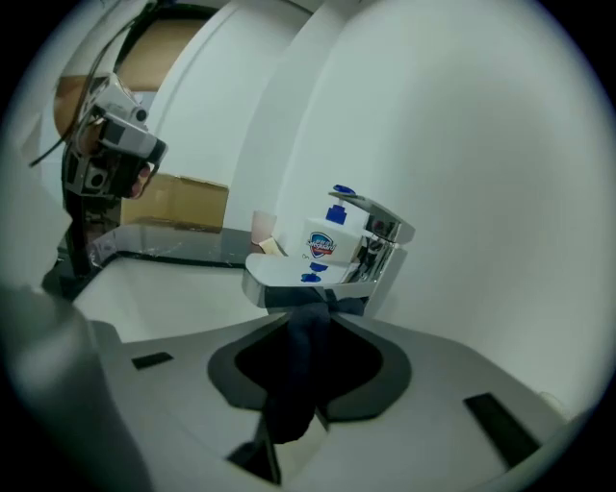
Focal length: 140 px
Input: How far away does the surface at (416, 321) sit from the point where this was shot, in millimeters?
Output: about 155 millimeters
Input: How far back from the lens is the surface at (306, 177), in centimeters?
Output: about 43.9 centimeters
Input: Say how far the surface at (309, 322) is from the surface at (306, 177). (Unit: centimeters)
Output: about 43.6 centimeters
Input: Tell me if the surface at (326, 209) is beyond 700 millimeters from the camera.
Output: nope
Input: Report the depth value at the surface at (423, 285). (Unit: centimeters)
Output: about 15.7 centimeters
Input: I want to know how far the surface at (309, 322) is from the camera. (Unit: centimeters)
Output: about 9.2 centimeters
